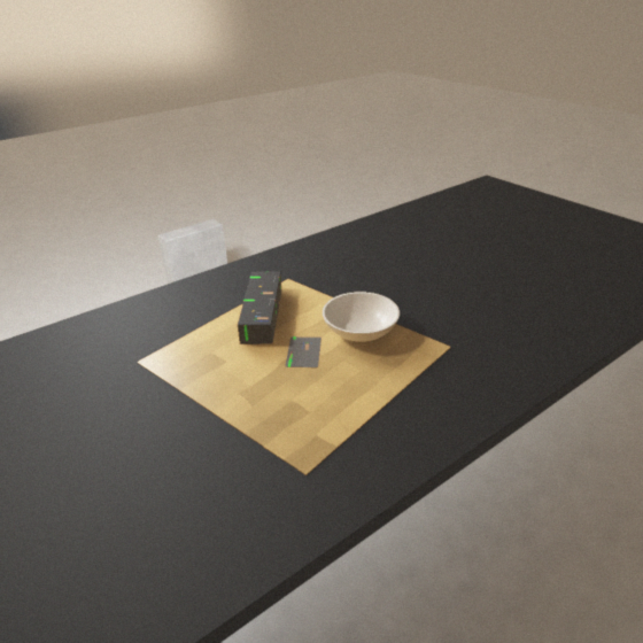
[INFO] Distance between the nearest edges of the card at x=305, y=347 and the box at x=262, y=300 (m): 0.029 meters
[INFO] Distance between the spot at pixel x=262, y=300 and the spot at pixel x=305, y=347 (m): 0.127 meters
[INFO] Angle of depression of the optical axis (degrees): 33 deg
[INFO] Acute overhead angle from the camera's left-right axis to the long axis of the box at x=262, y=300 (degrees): 88 deg
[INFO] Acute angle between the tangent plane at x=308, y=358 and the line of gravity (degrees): 90 deg
